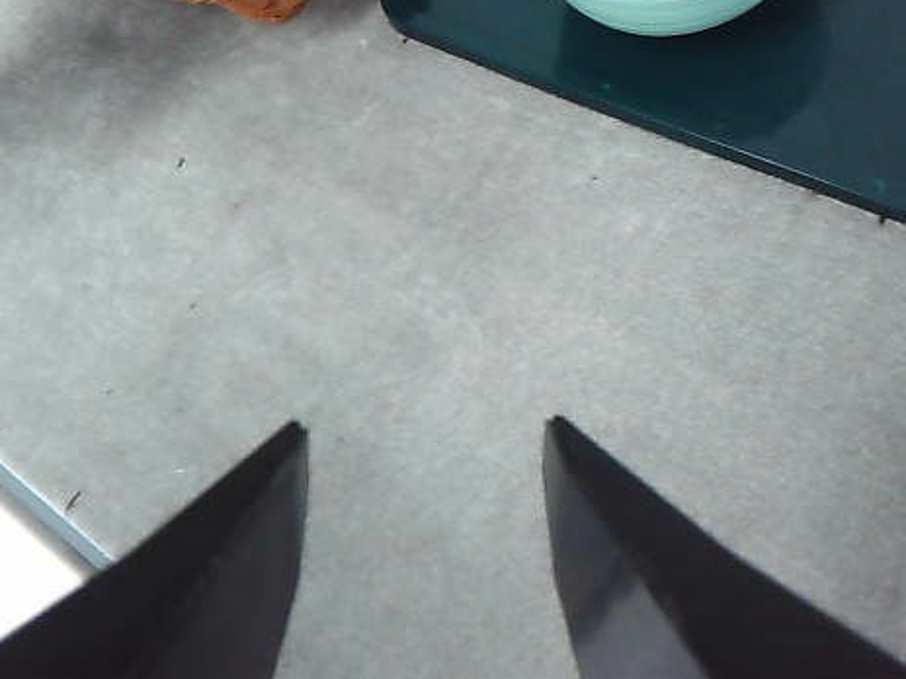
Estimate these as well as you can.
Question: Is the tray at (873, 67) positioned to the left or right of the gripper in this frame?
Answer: Right

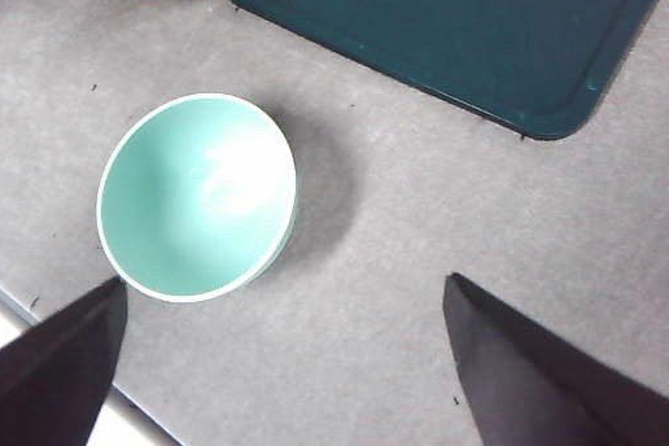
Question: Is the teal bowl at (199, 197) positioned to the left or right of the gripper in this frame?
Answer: Left

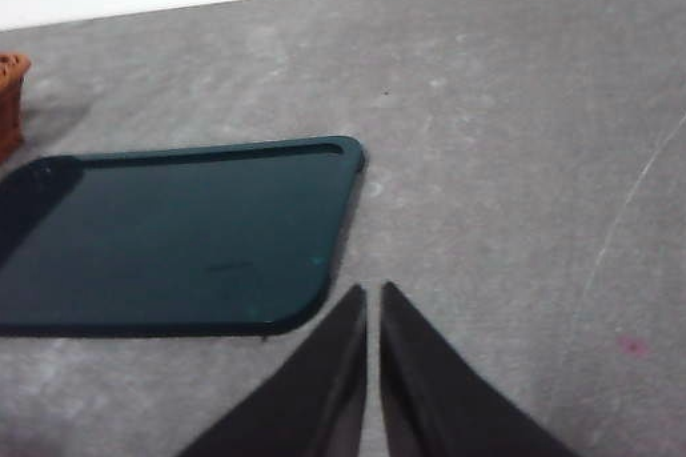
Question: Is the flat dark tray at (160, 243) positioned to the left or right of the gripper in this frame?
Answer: Left

